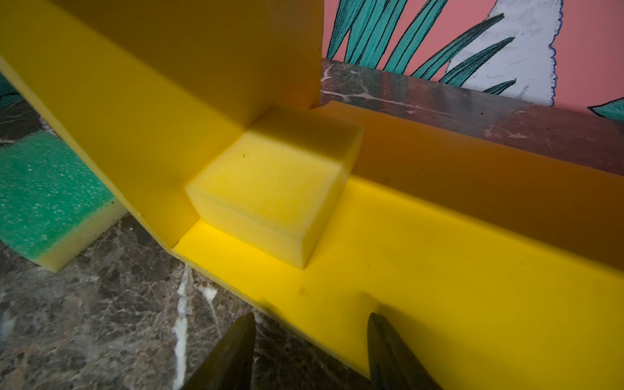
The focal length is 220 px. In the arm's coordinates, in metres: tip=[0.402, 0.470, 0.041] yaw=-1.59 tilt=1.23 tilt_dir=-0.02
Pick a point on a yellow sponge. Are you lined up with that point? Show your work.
Yellow sponge: pixel (277, 196)
Where the gripper would land if lowered vertically: (307, 333)
Error right in the image: about -0.015 m
Error up in the image: about 0.051 m
Image right, in the arm's axes = (cos(yaw), sin(yaw)) = (cos(-1.59), sin(-1.59)) = (-0.019, -1.000)
Image up, in the arm's axes = (-sin(yaw), cos(yaw)) = (1.000, -0.019)
Move = error right * image right + error up * image up = -0.015 * (-0.019, -1.000) + 0.051 * (1.000, -0.019) = (0.051, 0.014) m
Goal = tip + move = (0.402, 0.470) + (0.051, 0.014) = (0.453, 0.484) m
Length of the move = sqrt(0.051^2 + 0.014^2) = 0.053 m
Lined up (within 0.02 m)? 0.053 >= 0.02, so no
